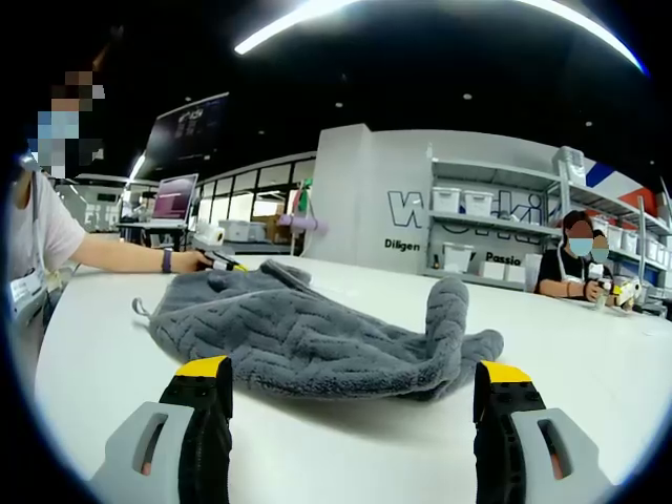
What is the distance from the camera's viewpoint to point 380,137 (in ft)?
9.22

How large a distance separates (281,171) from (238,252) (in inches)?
106.37

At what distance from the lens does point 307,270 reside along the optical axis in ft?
2.71

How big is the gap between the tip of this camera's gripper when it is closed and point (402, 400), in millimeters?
64

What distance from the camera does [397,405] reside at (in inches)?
5.57

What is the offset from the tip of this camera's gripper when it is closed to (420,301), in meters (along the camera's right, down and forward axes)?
(0.155, 0.035, 0.373)

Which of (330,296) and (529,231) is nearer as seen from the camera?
(330,296)

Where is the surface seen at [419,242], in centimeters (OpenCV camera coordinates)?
(86.7, -26.7, 266.4)

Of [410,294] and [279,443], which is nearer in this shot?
[279,443]

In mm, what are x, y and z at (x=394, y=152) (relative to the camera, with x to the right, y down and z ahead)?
(612, -1526, 2746)

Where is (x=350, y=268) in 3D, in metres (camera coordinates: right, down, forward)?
(0.002, 0.023, 1.059)

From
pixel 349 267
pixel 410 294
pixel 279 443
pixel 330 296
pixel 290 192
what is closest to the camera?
pixel 279 443

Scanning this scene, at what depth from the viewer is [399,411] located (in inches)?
5.33

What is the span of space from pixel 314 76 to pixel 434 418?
2.93 meters

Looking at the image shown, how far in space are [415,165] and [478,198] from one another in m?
1.16

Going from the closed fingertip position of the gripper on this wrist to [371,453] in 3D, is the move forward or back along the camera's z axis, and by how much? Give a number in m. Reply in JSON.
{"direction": "back", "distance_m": 0.035}

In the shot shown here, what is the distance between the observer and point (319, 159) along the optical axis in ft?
9.89

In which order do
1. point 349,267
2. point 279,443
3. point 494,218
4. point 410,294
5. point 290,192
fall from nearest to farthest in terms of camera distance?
point 279,443
point 410,294
point 349,267
point 494,218
point 290,192

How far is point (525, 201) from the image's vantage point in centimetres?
202.6

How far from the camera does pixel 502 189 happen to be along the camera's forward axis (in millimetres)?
2145

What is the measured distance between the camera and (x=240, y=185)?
16.034ft

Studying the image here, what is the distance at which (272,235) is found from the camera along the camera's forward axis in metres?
3.00

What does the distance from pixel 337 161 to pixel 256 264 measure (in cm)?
254.3

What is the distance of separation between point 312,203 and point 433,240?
68.30 inches

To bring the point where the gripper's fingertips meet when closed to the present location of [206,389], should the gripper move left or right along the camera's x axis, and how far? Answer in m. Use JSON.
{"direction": "left", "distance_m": 0.071}

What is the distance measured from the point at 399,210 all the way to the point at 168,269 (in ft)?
8.75

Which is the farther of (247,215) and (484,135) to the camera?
(247,215)
